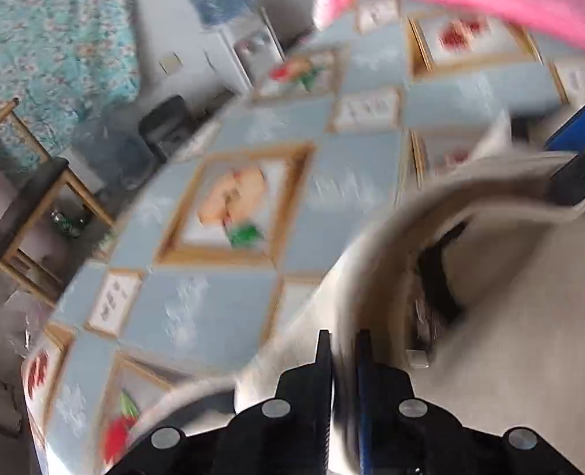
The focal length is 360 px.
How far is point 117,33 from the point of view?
1.297 metres

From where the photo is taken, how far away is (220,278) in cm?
25.8

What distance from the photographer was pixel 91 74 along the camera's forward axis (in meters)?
1.340

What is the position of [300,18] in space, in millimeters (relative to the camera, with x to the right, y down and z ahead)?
(2, -1240, 1744)

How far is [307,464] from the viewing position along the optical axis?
0.063 m

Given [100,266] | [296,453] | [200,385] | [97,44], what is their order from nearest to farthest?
[296,453] → [200,385] → [100,266] → [97,44]

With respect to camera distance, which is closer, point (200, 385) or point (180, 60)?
point (200, 385)

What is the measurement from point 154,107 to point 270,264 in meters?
1.662

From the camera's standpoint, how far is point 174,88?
1.621m

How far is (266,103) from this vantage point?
39.6 centimetres

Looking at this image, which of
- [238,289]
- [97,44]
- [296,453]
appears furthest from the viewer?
[97,44]

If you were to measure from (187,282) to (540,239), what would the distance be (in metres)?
0.244

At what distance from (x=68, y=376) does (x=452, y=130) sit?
0.404 metres

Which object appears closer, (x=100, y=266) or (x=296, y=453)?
(x=296, y=453)

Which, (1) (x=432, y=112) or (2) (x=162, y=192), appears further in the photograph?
(2) (x=162, y=192)

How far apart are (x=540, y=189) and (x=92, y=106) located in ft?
5.793

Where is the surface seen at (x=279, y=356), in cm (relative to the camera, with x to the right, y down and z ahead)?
(-0.7, 5.1, 14.8)

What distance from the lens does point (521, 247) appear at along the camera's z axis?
0.150 m

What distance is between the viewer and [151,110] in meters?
1.601

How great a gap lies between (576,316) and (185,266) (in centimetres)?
27.2

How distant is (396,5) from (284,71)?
17.9 centimetres

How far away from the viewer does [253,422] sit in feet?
0.231

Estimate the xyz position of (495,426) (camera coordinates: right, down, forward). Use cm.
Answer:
(8.3, 8.1, 11.7)
